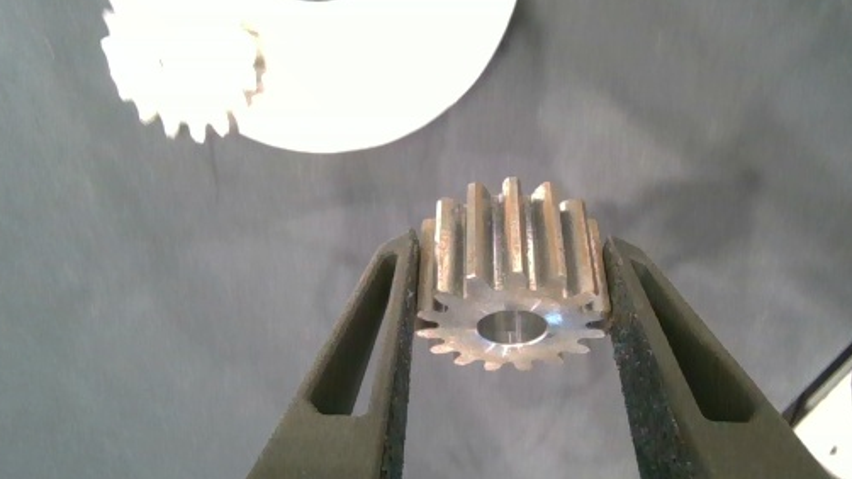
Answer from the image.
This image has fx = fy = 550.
Would a 2.3cm slot accommodate the smaller gear at pixel column 182, row 63 widthwise?
no
Now find how far the smaller gear at pixel column 182, row 63 is from the larger gear at pixel column 515, row 303. I need it in centimeters. Just the number.
12.3
